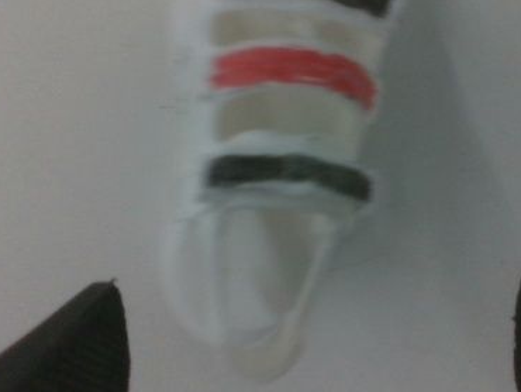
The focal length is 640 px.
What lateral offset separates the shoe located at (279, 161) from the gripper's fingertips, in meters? 0.009 left
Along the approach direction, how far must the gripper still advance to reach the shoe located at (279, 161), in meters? 0.040
